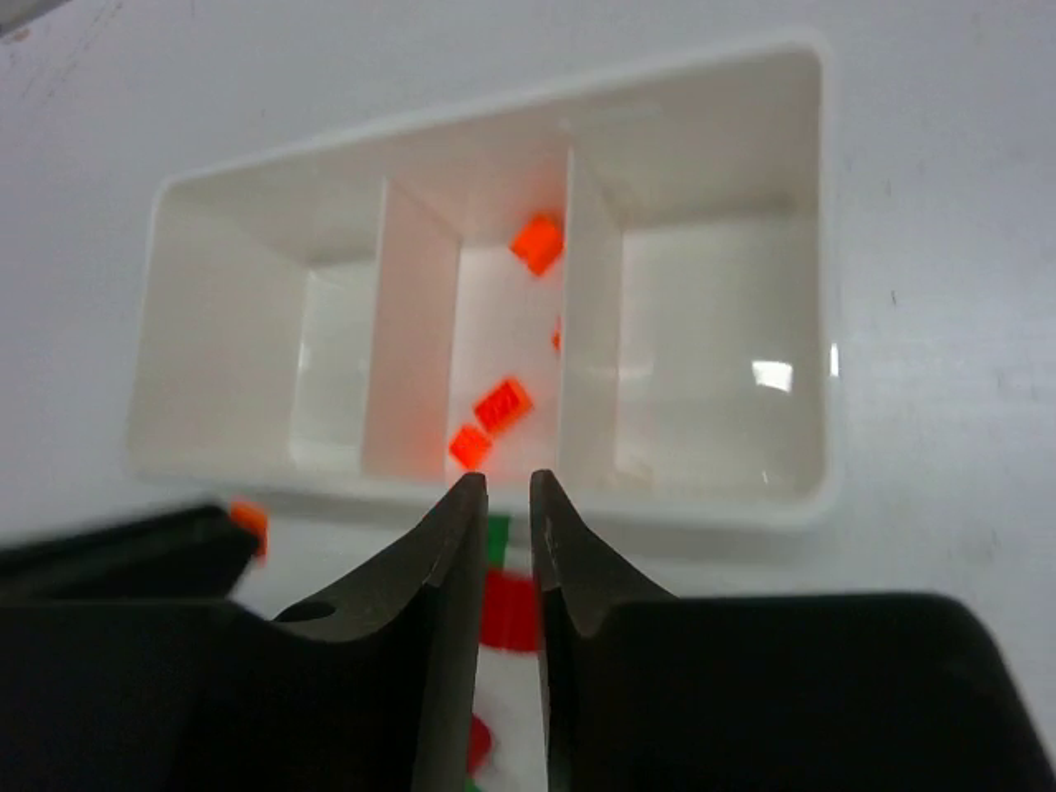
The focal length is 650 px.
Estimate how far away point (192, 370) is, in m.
0.320
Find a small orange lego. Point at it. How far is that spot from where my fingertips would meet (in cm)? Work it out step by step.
Where the fingertips would meet: pixel (508, 485), depth ≈ 14.9 cm
Small orange lego: pixel (537, 246), depth ≈ 29.5 cm
Ahead = object depth - fingertip depth = 29.5 - 14.9 = 14.6 cm
Right of the fingertips ≈ 0.8 cm
Down from the fingertips ≈ -8.9 cm
Distance = √(ahead² + right² + down²) = √(14.6² + 0.8² + (-8.9)²) = 17.1 cm
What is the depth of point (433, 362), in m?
0.308
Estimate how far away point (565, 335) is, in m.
0.230
